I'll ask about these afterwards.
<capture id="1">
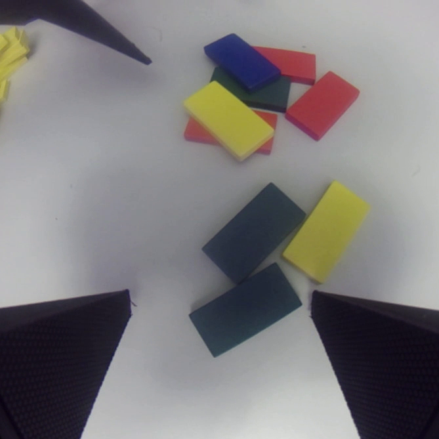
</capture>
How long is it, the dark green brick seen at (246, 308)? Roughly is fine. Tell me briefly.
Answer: I'd guess 0.04 m.
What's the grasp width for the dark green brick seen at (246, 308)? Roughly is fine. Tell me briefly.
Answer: Roughly 0.02 m.
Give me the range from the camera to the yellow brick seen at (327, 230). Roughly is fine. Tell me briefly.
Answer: The yellow brick seen at (327, 230) sits about 0.12 m away.
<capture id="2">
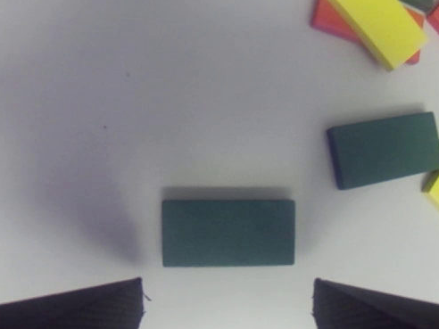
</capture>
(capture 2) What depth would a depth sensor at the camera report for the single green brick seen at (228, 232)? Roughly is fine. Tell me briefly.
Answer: It's about 0.13 m away.
